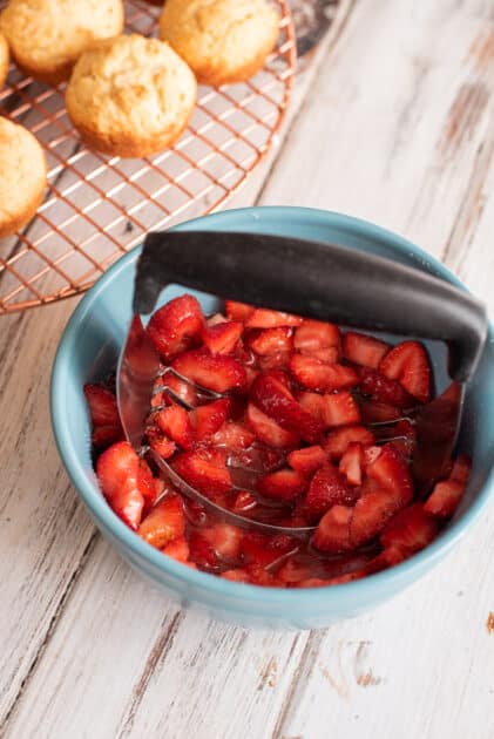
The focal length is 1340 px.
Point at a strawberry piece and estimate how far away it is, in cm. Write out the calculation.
Position in the image: (121, 482)
Edge pixels: (113, 445), (134, 529)
Size in pixels = sqrt((134 - 113)**2 + (529 - 445)**2) = 87 px
Real size ~ 3.4 cm
Depth = focal length * real size / size in pixels = 1340 * 3.4 / 87 = 52.4 cm
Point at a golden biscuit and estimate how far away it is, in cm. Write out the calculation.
Position in the image: (130, 96)
Edge pixels: (67, 106), (196, 86)
Size in pixels = sqrt((196 - 67)**2 + (106 - 86)**2) = 131 px
Real size ~ 6.1 cm
Depth = focal length * real size / size in pixels = 1340 * 6.1 / 131 = 62.4 cm
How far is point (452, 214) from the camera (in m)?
0.679
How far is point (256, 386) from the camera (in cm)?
55.0
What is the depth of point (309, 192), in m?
0.680
